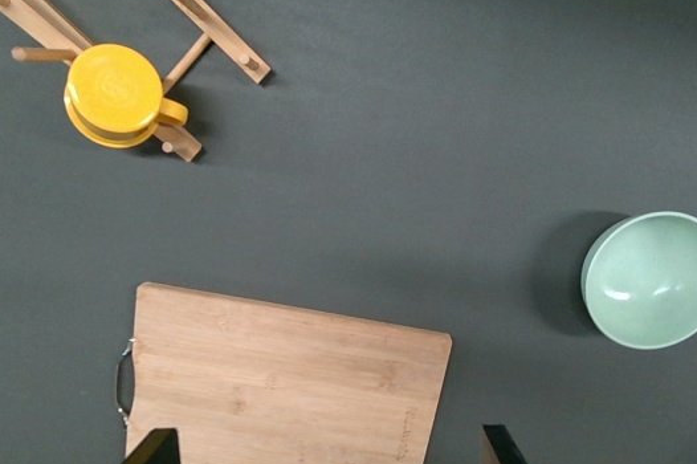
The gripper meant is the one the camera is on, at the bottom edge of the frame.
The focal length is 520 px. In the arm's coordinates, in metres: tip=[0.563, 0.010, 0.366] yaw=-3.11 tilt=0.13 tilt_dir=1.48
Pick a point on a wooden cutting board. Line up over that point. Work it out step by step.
Wooden cutting board: pixel (300, 408)
Going straight down, the gripper lands at: (360, 247)
Gap right in the picture ~ -0.070 m
Gap up in the picture ~ -0.176 m
Picture right, in the arm's axes = (cos(yaw), sin(yaw)) = (cos(-3.11), sin(-3.11)) = (-1.000, -0.032)
Picture up, in the arm's axes = (-sin(yaw), cos(yaw)) = (0.032, -1.000)
Move = gap right * picture right + gap up * picture up = -0.070 * (-1.000, -0.032) + (-0.176) * (0.032, -1.000) = (0.064, 0.178) m
New position = tip + move = (0.563, 0.010) + (0.064, 0.178) = (0.627, 0.188) m
Distance to move = sqrt(0.064**2 + 0.178**2) = 0.189 m
Already lined up (within 0.02 m)? 0.189 >= 0.02, so no
